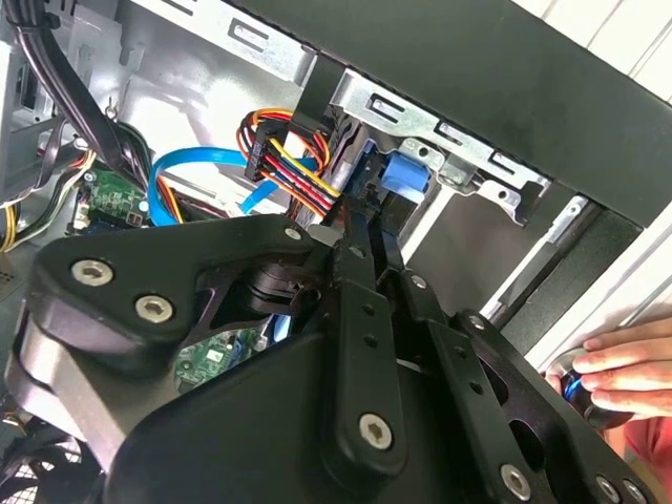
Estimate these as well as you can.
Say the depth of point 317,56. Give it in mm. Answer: 127 mm
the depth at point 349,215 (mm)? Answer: 145 mm
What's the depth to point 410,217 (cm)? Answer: 16.9 cm
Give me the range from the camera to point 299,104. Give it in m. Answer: 0.133 m
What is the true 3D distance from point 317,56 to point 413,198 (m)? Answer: 0.062 m
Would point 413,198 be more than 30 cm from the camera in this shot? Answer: no
